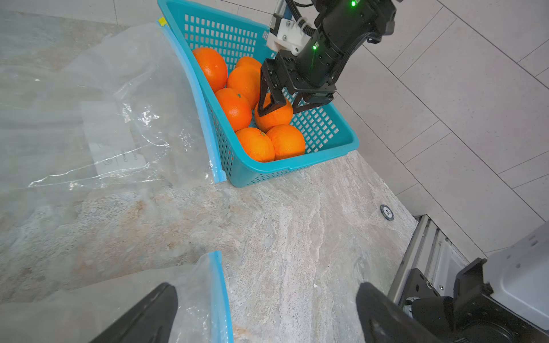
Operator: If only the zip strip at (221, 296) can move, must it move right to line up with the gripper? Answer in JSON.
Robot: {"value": true}
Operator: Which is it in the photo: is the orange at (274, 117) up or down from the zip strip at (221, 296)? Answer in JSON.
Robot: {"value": "up"}
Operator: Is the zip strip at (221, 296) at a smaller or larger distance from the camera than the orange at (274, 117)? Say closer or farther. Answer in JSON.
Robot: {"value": "closer"}
